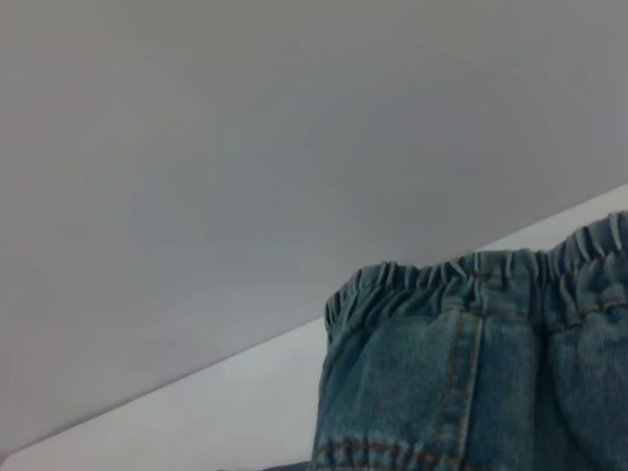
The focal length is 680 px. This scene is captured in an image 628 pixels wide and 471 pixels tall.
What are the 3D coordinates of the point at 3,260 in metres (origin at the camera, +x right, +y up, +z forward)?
(-0.206, -0.017, 0.456)

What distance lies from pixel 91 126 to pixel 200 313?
0.593 ft

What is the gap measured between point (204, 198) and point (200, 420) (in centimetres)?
20.4

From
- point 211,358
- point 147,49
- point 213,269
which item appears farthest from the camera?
point 211,358

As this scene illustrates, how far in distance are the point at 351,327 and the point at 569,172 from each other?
141 millimetres

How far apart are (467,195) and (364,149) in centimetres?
6.1

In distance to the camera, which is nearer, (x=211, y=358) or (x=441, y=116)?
(x=441, y=116)

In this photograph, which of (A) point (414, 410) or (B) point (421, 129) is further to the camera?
(B) point (421, 129)

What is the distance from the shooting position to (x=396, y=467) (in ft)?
0.66

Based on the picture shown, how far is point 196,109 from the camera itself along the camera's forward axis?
1.073 feet

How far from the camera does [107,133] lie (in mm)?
347

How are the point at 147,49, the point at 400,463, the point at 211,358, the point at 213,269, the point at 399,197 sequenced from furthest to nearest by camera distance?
the point at 211,358, the point at 213,269, the point at 399,197, the point at 147,49, the point at 400,463

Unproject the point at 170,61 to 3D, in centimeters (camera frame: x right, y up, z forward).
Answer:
(-6.4, 7.8, 30.5)

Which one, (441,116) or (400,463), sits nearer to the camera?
(400,463)

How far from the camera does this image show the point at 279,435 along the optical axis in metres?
0.42

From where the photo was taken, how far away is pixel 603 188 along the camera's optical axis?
0.34m

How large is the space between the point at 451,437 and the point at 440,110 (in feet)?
0.53

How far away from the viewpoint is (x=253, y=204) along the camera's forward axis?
1.246ft

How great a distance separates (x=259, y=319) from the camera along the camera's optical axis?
1.571 feet

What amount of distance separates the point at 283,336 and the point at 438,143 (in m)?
0.21

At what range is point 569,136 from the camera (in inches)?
12.41

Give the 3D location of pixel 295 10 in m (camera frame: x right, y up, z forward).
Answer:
(-0.007, 0.091, 0.278)

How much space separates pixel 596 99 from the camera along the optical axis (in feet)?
0.98
